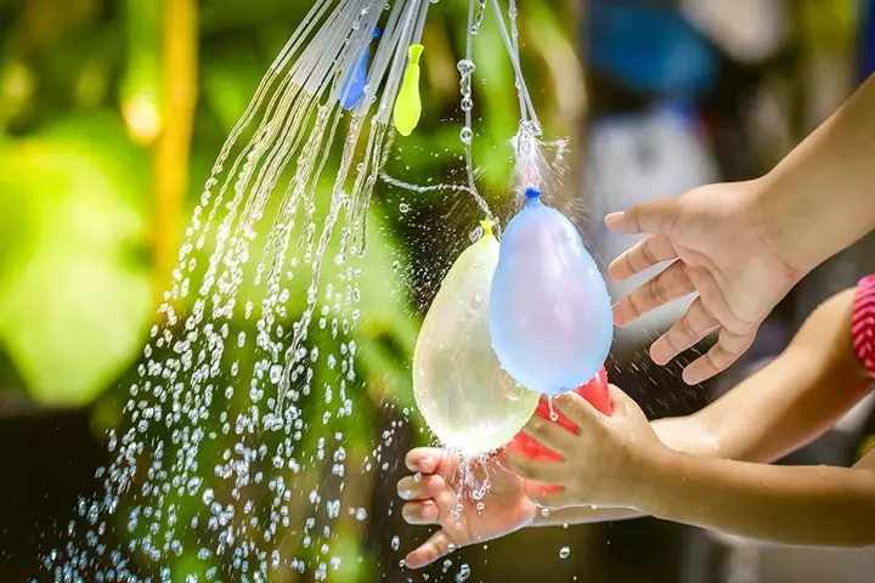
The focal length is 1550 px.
farther from camera (the yellow water balloon @ column 467, row 361 vs pixel column 515, row 11) = pixel column 515, row 11
camera depth of pixel column 547, row 0 = 74.1 centimetres
camera range to pixel column 113, row 169 = 82.0 centimetres
lens-to-pixel column 213, row 64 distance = 78.4 centimetres
real distance pixel column 213, row 64 to the yellow water balloon @ column 467, row 361 = 24.7 centimetres
distance from pixel column 515, row 11 to pixel column 547, row 0 = 2.7 centimetres
